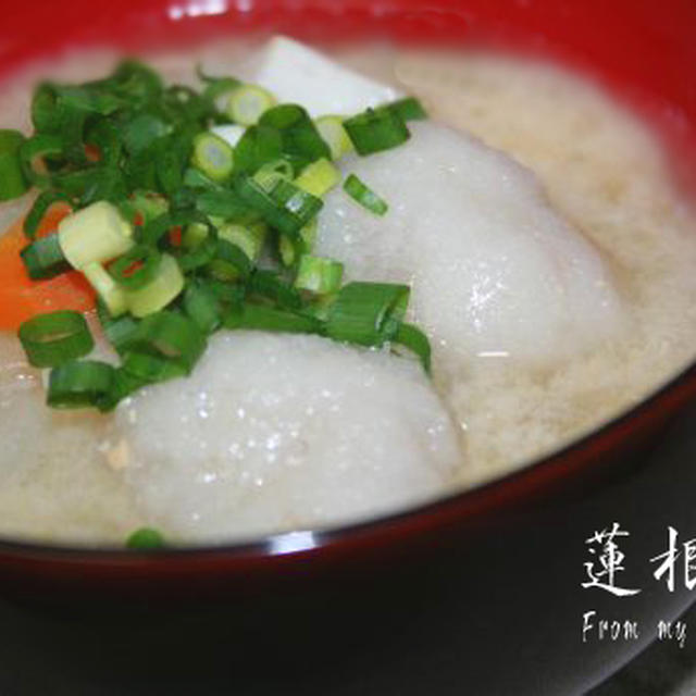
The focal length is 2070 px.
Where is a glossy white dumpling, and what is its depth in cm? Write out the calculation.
Location: (284, 439)
Opposite edges: (131, 452), (454, 426)
Size in pixels = √((454 - 131)² + (452 - 426)²) = 324 px
True size ≈ 4.2 cm
Distance = focal length × true size / size in pixels = 2070 × 4.2 / 324 = 26.8 cm
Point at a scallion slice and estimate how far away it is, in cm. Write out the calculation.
Location: (270, 320)
Opposite edges: (225, 314), (321, 325)
Size in pixels = √((321 - 225)² + (325 - 314)²) = 97 px
True size ≈ 1.3 cm
Distance = focal length × true size / size in pixels = 2070 × 1.3 / 97 = 27.7 cm
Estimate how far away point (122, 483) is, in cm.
27.6
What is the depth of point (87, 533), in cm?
27.0
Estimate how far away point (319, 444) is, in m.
0.268
